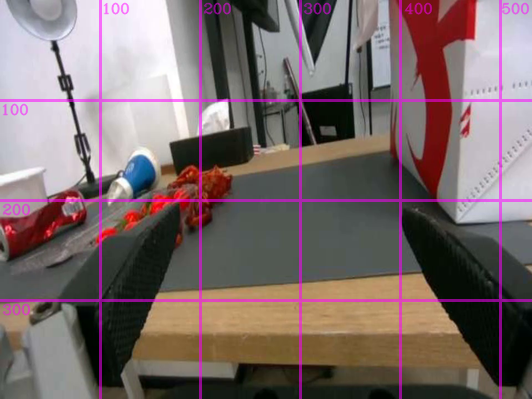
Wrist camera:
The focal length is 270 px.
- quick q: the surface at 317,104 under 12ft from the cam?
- Yep
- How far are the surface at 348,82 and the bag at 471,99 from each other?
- 8.4ft
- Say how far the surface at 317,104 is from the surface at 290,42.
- 1.7ft
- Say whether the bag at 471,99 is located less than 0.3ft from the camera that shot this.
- Nope
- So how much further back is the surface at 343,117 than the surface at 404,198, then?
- 7.5ft
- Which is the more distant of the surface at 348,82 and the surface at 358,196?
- The surface at 348,82
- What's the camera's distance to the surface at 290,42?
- 8.7ft
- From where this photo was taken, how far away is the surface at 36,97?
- 3.3ft
